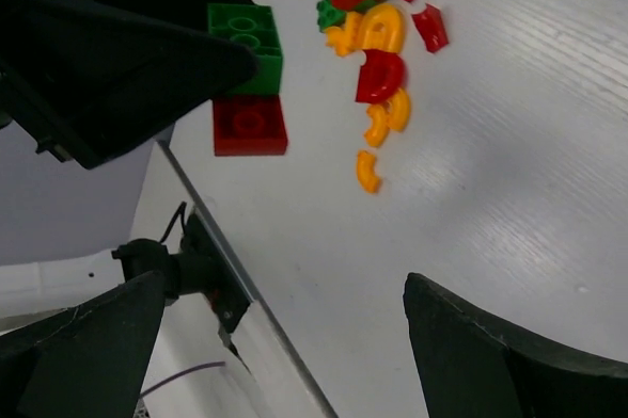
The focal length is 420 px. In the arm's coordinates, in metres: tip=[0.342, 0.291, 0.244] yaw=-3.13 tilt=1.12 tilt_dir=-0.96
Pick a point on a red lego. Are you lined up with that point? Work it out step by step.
Red lego: pixel (248, 119)
Where the gripper would land if lowered vertically: (539, 247)
Error right in the image ≈ -0.040 m
Error up in the image ≈ 0.065 m
Image right, in the arm's axes = (cos(yaw), sin(yaw)) = (cos(-3.13), sin(-3.13)) = (-1.000, -0.012)
Image up, in the arm's axes = (-sin(yaw), cos(yaw)) = (0.012, -1.000)
Move = error right * image right + error up * image up = -0.040 * (-1.000, -0.012) + 0.065 * (0.012, -1.000) = (0.041, -0.065) m
Target = tip + move = (0.342, 0.291) + (0.041, -0.065) = (0.383, 0.226) m
Distance to move = sqrt(0.041^2 + (-0.065)^2) = 0.077 m
Lined up (within 0.02 m)? 0.077 >= 0.02, so no
